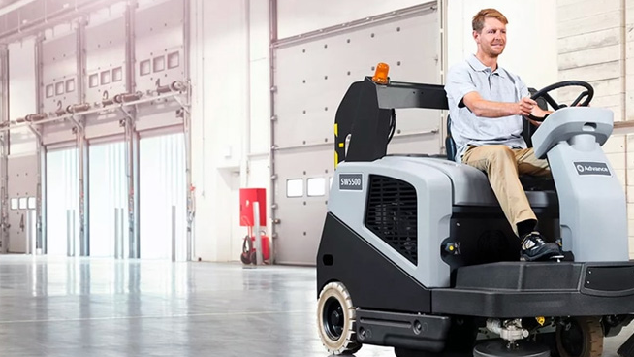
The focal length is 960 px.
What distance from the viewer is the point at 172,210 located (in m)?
22.6

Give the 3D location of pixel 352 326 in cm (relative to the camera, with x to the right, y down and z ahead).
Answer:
(20, 82, 529)

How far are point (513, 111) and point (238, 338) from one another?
2689 mm

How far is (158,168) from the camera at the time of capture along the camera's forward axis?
23.4m

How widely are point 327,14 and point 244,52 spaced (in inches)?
110

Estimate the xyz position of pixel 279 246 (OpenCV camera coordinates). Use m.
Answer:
(-0.75, 1.37, 19.15)

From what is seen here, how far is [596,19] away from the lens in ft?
31.0

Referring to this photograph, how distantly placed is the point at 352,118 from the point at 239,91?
14.9 metres

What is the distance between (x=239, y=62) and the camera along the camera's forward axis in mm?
20299

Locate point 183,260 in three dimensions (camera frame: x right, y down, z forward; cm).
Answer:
(-305, 188, 2197)

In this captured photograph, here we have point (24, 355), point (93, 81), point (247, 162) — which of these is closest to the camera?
point (24, 355)

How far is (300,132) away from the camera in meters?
18.7

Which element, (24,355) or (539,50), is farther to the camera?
(539,50)

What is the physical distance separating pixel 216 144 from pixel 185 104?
1482mm

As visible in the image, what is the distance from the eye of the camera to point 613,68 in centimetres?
926

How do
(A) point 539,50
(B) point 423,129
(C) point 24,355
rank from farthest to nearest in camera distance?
(B) point 423,129 → (A) point 539,50 → (C) point 24,355

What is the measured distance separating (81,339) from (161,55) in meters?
17.2

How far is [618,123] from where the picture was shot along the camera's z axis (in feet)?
30.2

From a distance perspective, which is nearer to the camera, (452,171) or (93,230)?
(452,171)

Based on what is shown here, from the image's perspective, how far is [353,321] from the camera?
5285 mm

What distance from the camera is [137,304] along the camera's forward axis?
9.41m

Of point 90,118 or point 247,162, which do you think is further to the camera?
point 90,118

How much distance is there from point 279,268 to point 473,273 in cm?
1324
